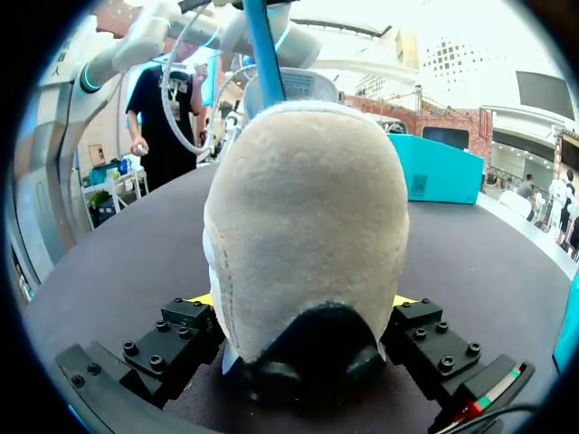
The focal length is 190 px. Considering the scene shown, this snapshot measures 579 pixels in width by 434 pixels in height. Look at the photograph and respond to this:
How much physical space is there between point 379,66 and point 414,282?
7.68 m

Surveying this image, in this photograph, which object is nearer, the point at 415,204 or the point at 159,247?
the point at 159,247

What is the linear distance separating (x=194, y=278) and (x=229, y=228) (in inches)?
5.22

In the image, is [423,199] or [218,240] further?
[423,199]

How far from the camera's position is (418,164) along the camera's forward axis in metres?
0.33

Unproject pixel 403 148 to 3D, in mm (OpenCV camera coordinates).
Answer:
(214, -157, 345)

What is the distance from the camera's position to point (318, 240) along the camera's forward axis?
0.161 ft

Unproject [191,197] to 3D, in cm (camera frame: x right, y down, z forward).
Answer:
(-24.0, -5.3, 35.8)

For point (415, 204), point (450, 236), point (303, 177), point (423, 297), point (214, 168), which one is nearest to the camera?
point (303, 177)

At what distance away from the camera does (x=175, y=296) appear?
12.5 cm

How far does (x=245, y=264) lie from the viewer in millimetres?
51

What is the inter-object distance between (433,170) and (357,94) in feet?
24.44

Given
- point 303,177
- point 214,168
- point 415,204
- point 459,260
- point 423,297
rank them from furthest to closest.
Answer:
1. point 214,168
2. point 415,204
3. point 459,260
4. point 423,297
5. point 303,177

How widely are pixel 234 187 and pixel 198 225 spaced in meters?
0.23

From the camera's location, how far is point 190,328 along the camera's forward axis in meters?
0.06

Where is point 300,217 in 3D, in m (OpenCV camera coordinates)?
(-0.001, -0.001, 0.049)

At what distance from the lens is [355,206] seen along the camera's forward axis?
1.94 inches

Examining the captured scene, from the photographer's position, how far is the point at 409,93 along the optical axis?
15.096 feet

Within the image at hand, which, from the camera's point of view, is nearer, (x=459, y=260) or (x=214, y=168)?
(x=459, y=260)

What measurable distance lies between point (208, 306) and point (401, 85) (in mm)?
7436

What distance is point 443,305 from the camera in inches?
4.68

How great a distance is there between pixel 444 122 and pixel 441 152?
6.58 m

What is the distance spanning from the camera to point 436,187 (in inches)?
14.04
